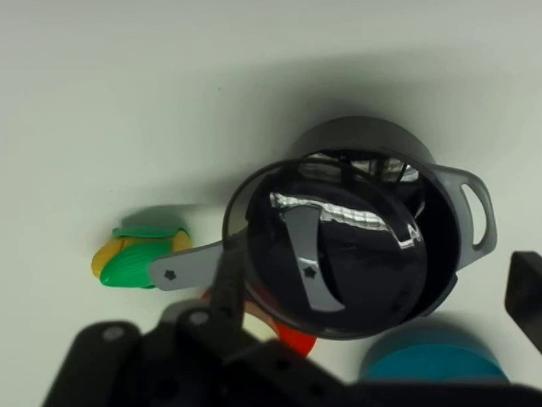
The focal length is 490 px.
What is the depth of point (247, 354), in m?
0.095
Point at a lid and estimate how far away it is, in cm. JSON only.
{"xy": [377, 256], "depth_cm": 25.3}
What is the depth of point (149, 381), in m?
0.112
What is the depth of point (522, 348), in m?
0.380
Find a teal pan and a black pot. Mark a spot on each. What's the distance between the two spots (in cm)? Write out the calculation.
Teal pan: at (433, 363), depth ~ 35.7 cm
Black pot: at (359, 136), depth ~ 26.5 cm
Offset across the image ~ 16.6 cm
Depth offset = 35.7 - 26.5 = 9.2 cm
Straight-line distance = sqrt(offset across the image**2 + depth offset**2) = sqrt(16.6**2 + 9.2**2) = 19.0 cm
